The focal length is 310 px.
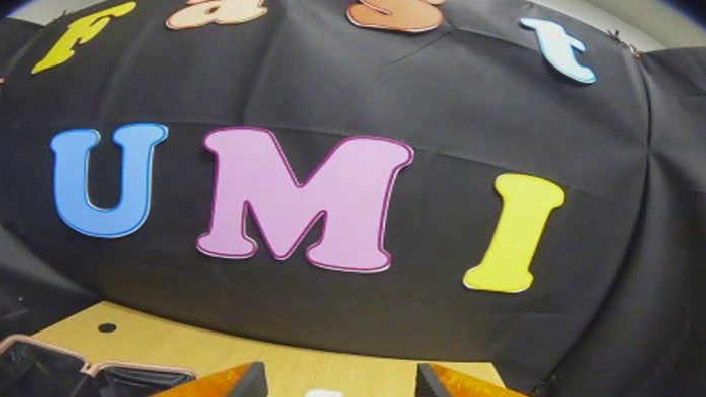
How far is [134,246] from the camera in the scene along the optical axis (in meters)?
0.535

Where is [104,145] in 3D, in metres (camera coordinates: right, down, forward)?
(-0.534, -0.182, 0.479)

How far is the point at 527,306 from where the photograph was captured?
550 mm

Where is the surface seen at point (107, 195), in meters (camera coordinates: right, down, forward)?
(-0.534, -0.050, 0.501)

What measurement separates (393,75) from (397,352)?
2.077 ft

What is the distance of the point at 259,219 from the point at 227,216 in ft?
0.205

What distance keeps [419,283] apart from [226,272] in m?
0.377

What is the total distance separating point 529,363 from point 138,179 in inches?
41.60

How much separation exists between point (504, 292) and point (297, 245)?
1.409 feet

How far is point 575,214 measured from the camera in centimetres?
50.4

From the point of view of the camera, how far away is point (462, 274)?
0.539 metres

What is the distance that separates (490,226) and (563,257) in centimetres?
21.2

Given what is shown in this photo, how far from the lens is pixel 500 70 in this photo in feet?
1.520

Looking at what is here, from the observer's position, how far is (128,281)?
1.840ft

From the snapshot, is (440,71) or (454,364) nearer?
(440,71)

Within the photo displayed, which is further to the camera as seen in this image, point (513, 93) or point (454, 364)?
point (454, 364)

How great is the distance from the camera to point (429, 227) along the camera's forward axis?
52.0 cm

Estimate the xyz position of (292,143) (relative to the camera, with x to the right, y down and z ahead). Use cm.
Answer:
(-9.7, -10.6, 48.9)

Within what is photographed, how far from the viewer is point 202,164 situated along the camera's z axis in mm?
498

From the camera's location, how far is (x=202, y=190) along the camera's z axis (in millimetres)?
508
